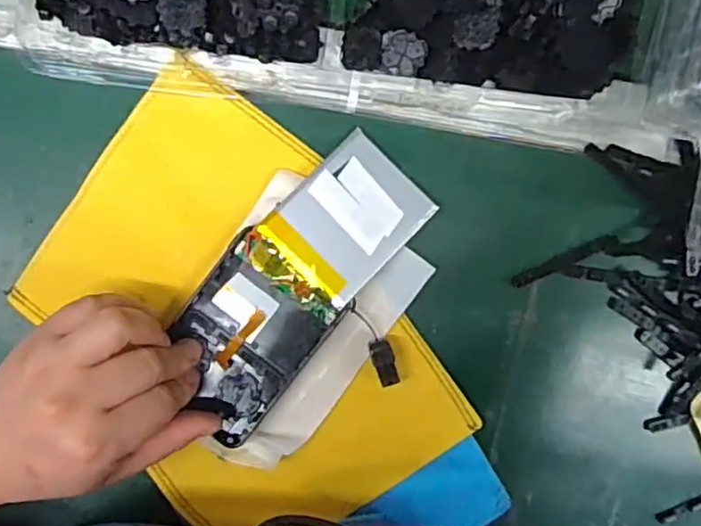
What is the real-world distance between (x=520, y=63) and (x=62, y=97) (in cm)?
25.1

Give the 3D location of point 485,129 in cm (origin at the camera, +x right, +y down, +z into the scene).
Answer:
(7.3, -7.2, 36.0)

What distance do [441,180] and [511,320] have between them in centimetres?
8.8

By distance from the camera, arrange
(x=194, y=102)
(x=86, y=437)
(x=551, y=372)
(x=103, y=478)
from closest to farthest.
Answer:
(x=86, y=437) < (x=103, y=478) < (x=194, y=102) < (x=551, y=372)

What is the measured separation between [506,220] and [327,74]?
0.126m

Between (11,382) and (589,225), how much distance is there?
1.026ft

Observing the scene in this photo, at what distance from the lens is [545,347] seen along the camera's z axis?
37.1cm

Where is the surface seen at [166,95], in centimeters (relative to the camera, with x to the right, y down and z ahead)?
(-9.9, -8.9, 33.9)

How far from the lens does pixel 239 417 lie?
0.347m

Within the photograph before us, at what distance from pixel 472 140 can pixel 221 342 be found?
0.584ft

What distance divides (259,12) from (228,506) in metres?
0.271

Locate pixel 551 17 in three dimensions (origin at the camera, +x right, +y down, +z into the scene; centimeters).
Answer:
(9.8, -12.0, 33.3)

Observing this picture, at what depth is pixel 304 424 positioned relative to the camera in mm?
353

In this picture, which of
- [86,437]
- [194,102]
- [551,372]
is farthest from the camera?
[551,372]

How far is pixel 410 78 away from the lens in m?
0.347

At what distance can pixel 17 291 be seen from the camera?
1.136 feet

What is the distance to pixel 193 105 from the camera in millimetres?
338

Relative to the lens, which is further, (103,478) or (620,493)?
(620,493)

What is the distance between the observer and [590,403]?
0.377 metres

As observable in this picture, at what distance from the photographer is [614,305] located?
0.370 metres

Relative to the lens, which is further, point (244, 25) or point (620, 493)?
point (620, 493)

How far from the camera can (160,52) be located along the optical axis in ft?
1.157
